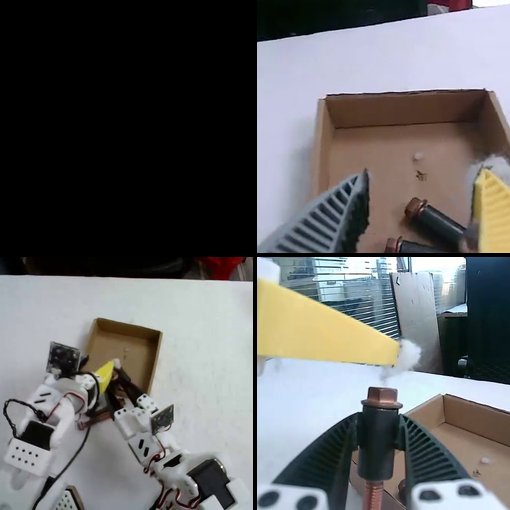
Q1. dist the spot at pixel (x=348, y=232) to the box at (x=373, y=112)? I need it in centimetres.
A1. ~26.0 cm.

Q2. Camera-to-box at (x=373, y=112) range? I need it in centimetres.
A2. ~35.8 cm.

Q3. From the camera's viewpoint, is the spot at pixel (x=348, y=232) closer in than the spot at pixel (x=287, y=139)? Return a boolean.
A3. True

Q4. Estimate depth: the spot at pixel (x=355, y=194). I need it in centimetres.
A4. ~11.6 cm.

